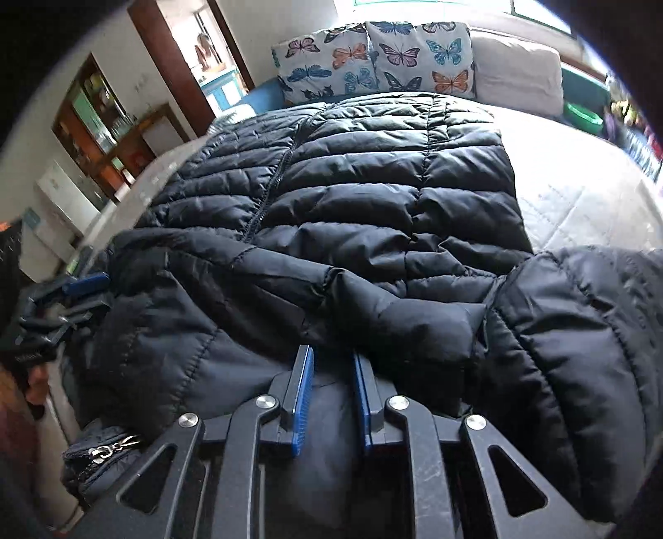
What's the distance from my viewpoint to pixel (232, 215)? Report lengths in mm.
200
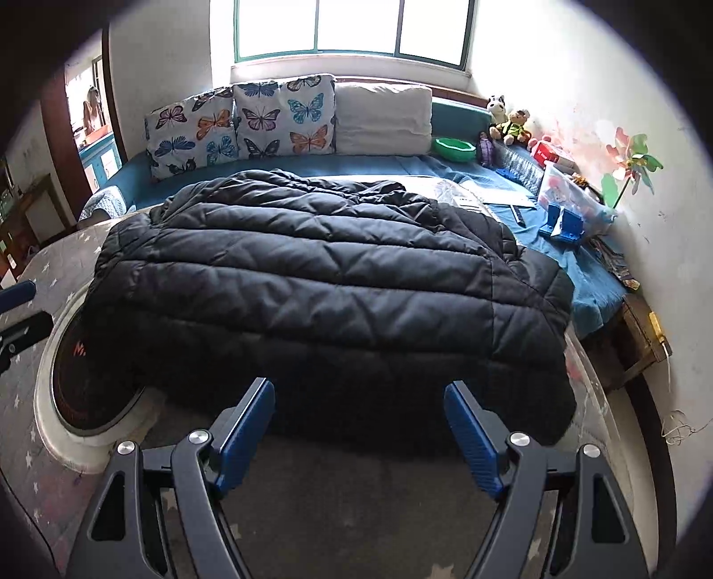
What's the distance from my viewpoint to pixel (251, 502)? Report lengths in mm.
141
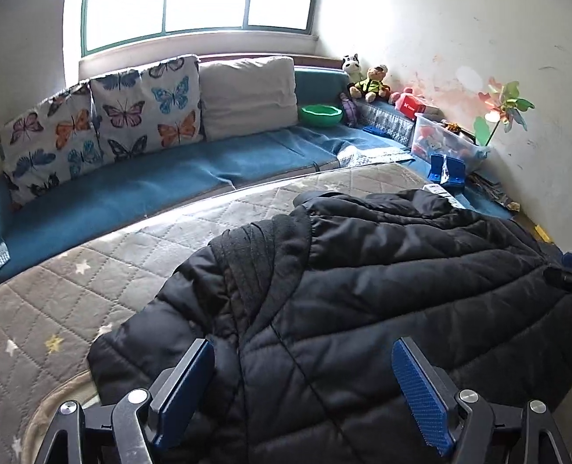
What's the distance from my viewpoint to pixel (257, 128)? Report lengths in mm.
1821
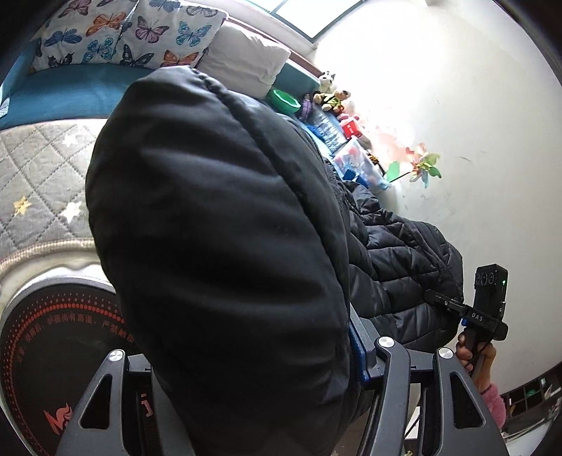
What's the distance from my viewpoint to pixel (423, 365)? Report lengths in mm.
67
